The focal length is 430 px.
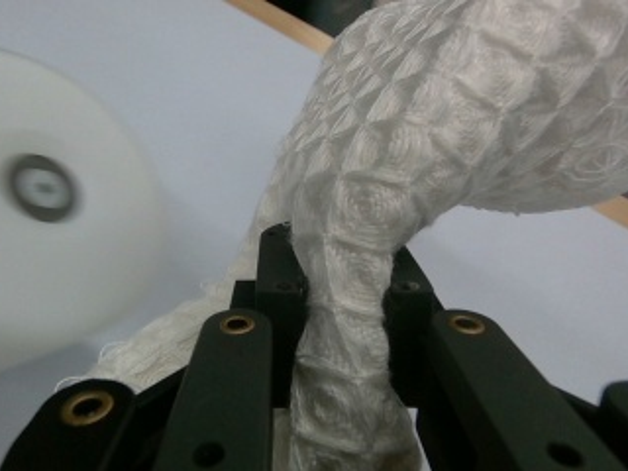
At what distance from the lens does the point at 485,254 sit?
305 millimetres

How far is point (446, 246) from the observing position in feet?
0.986

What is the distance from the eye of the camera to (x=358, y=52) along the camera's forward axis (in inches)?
3.78

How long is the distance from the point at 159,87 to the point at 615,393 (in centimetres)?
35.1

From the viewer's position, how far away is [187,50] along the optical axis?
38.0 centimetres

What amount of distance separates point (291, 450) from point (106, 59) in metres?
0.365

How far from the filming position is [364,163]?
7.8 cm

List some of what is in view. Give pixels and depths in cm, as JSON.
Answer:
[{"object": "bunched white waffle-weave cloth", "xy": [485, 128], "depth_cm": 7.5}]

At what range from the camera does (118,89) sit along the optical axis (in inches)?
12.69

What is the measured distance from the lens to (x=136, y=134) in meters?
0.295

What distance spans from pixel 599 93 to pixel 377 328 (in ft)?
0.186

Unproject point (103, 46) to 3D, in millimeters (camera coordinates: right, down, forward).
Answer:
(-180, -162, 353)

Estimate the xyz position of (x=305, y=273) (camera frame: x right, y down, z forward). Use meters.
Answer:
(-0.002, 0.007, 0.083)

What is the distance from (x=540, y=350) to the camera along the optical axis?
264mm

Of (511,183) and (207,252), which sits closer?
(511,183)

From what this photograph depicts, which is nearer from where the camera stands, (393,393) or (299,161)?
(393,393)

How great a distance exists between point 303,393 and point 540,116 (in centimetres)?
6.5
